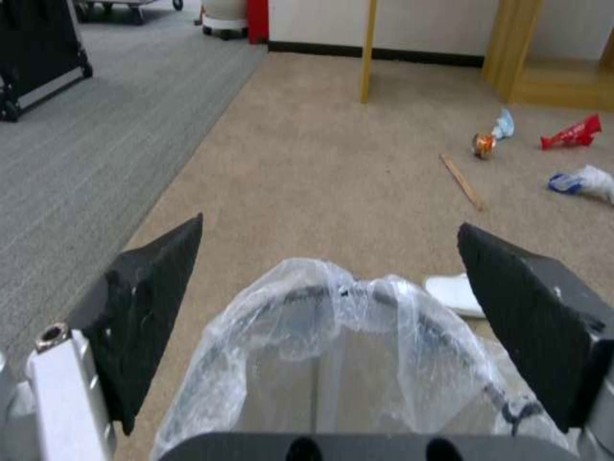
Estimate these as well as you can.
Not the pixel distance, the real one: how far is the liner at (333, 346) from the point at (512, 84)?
152.1 cm

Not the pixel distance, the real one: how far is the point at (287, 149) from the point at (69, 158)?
69.4 cm

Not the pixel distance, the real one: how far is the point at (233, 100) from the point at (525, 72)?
132.0 cm

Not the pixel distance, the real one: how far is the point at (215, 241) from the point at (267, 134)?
48.2 cm

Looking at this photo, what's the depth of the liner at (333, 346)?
26.7 cm

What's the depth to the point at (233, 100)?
133.9 cm

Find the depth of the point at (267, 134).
111.0 cm

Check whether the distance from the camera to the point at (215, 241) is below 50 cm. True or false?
false

